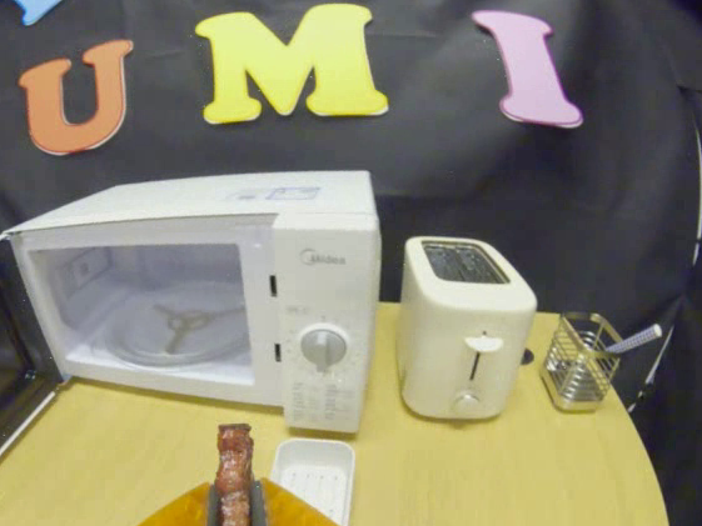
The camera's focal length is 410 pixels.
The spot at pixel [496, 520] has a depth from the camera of 28.9 cm.
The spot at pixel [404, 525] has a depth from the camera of 28.5 cm.
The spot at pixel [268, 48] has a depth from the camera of 67.3 cm.
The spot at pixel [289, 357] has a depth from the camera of 35.8 cm.
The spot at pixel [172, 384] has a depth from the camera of 42.8 cm.
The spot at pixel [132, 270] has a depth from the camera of 63.5 cm.
